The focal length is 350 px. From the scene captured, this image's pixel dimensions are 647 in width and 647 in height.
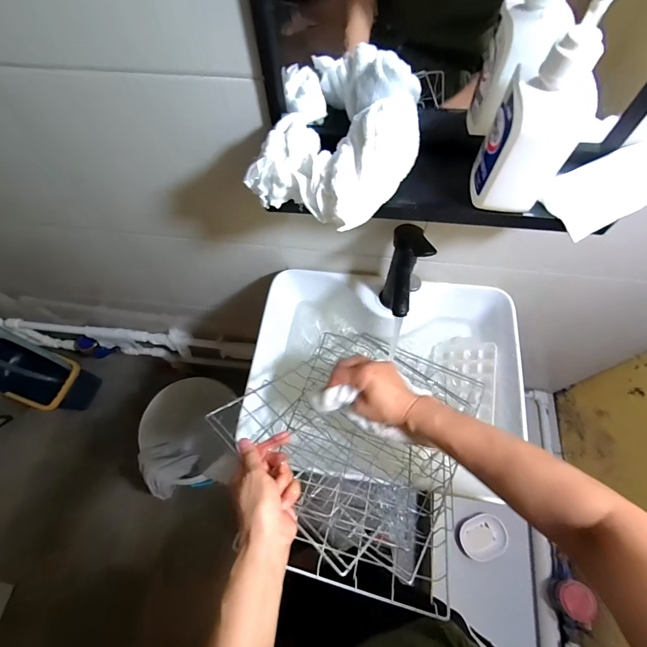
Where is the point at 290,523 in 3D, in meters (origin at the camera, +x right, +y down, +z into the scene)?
(-0.037, 0.222, 0.385)

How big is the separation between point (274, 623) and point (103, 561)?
135.2 centimetres

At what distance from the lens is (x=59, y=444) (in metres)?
1.34

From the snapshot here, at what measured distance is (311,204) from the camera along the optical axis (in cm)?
36.4

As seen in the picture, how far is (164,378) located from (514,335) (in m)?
1.45

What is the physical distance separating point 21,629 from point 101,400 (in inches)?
29.26

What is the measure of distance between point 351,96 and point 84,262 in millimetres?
983

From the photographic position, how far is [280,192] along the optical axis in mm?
380

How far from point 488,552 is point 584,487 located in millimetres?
912

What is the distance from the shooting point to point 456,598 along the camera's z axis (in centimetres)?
99.1

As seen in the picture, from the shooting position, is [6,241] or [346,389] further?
[6,241]

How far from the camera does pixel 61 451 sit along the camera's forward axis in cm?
133.7

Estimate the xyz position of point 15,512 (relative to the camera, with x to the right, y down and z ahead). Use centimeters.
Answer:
(-108.1, 66.6, 121.7)

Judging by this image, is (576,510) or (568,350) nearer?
(576,510)

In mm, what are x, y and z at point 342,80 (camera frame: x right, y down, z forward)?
(24, -306, 436)

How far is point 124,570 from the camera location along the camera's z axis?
4.261ft

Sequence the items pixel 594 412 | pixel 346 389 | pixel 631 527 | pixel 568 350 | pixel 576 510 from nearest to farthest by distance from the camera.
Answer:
pixel 631 527
pixel 576 510
pixel 346 389
pixel 594 412
pixel 568 350

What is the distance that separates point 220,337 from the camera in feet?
3.63

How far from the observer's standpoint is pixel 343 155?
35.0 centimetres

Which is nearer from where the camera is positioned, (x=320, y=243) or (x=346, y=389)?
(x=346, y=389)

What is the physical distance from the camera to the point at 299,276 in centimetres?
75.4

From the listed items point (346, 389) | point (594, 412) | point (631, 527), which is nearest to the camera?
point (631, 527)

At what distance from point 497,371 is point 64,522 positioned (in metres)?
1.54
